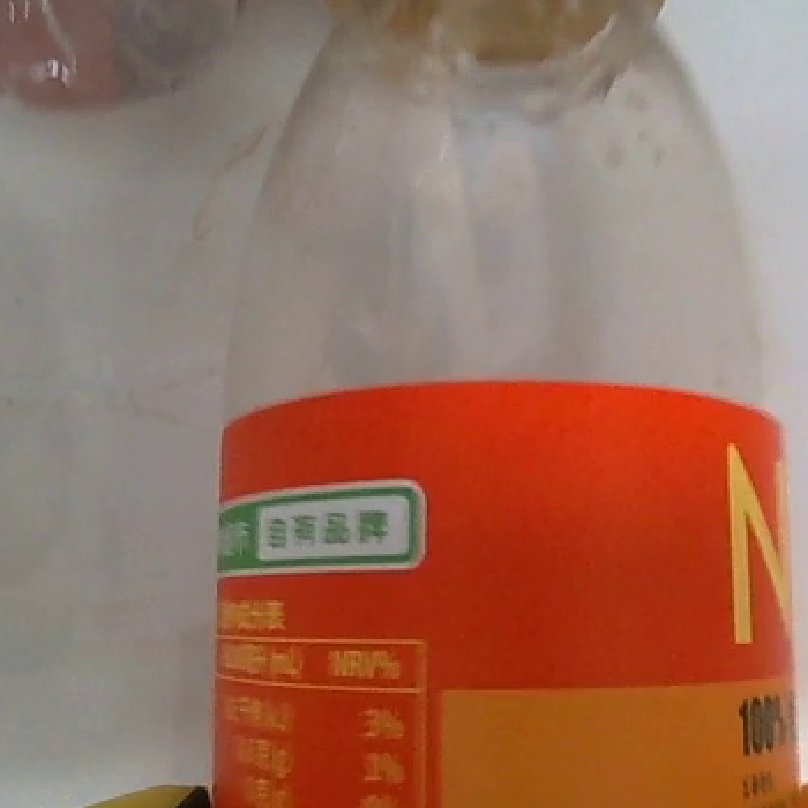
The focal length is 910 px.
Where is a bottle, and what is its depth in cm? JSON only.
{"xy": [509, 737], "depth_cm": 7.1}
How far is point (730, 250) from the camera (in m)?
0.125
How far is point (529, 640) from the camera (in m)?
0.073
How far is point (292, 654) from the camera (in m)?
0.079
